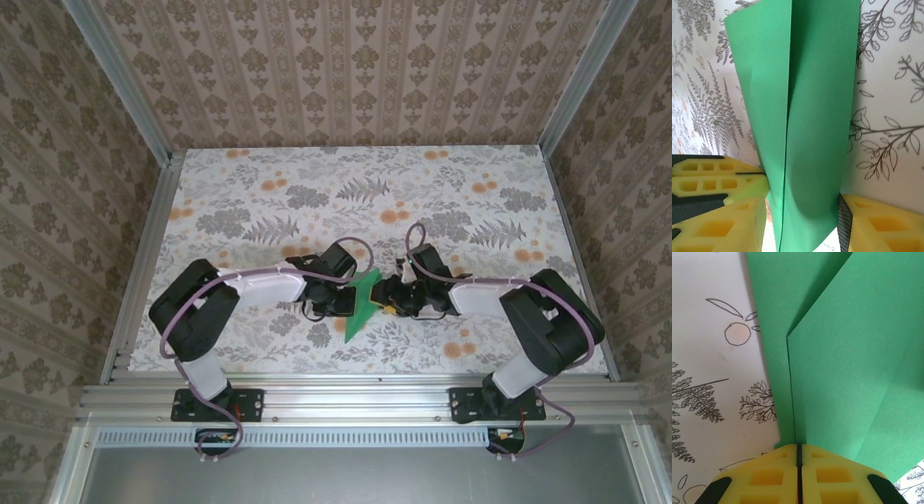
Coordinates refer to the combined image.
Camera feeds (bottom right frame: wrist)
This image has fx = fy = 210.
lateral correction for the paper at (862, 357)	2.6 cm to the right
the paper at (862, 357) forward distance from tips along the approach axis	1.0 cm
